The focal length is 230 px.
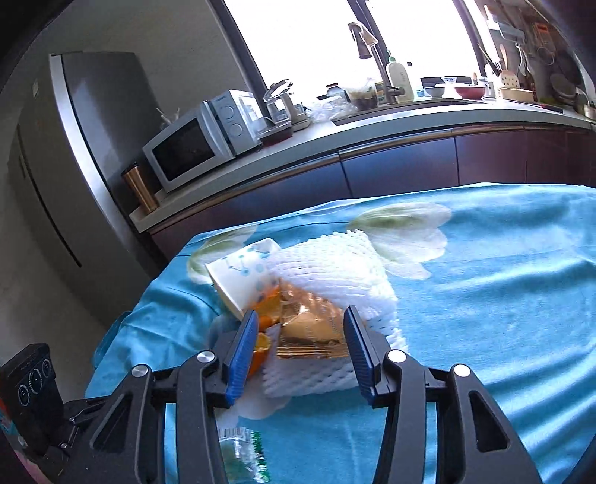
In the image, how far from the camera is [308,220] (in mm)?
341

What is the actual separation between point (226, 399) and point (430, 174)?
66.5 centimetres

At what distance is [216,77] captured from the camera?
81.6cm

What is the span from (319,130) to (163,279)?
23.55 inches

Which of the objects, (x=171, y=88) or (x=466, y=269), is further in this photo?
(x=171, y=88)

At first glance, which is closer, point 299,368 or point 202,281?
point 299,368

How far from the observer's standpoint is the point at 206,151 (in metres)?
0.712

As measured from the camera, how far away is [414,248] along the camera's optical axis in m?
0.230

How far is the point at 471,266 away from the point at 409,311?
0.083 meters

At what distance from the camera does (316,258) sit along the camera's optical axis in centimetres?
19.4

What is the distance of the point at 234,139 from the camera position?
0.703 metres

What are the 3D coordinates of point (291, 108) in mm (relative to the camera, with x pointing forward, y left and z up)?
(791, 35, 612)

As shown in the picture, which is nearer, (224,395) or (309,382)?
(224,395)

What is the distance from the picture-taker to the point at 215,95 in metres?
0.873

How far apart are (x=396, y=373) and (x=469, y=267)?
175 mm

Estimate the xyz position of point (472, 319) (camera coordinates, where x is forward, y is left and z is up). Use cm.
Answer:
(14.2, -14.0, -5.0)

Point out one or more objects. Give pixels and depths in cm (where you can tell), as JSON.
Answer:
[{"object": "refrigerator", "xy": [75, 149]}, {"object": "microwave", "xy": [194, 142], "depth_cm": 69.0}, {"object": "netting", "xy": [335, 268], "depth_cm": 17.8}, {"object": "kitchen counter", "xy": [335, 138], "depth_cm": 50.8}, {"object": "cup", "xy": [238, 276], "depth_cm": 21.8}, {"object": "brown wrapper", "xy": [309, 328], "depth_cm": 16.0}]

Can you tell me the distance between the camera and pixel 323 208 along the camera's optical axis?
34.6 centimetres
